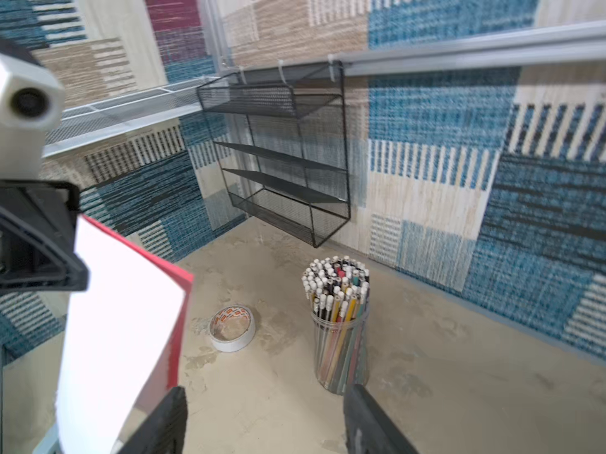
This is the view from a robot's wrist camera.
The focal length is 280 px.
Operator: Please say distance from gripper finger tip until the letter at pixel (118, 335).
Robot: 9.8 centimeters
